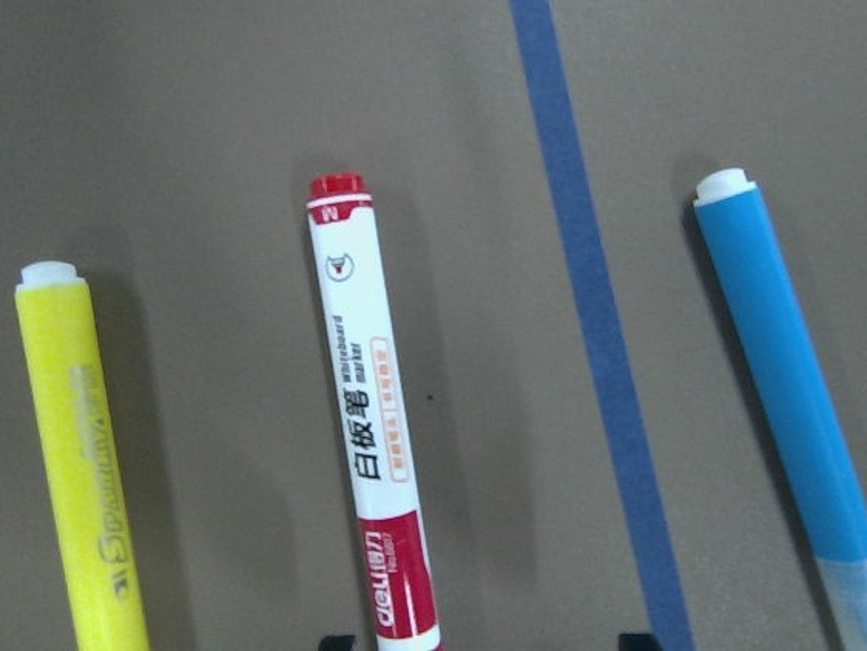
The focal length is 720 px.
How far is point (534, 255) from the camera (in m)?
0.18
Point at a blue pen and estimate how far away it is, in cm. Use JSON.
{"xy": [795, 403], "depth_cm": 17.0}
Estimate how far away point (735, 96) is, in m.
0.18
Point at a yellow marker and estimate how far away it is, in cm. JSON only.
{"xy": [77, 451], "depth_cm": 16.3}
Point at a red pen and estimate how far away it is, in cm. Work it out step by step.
Position in the image: (371, 428)
Opposite edges: (341, 419), (404, 409)
Apparent span = √((404 − 341)² + (419 − 409)²) = 64 px
Physical span ≈ 1.5 cm
Distance from the camera = focal length × physical span ÷ apparent span = 720 × 1.5 ÷ 64 = 16.9 cm
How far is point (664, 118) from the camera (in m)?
0.18
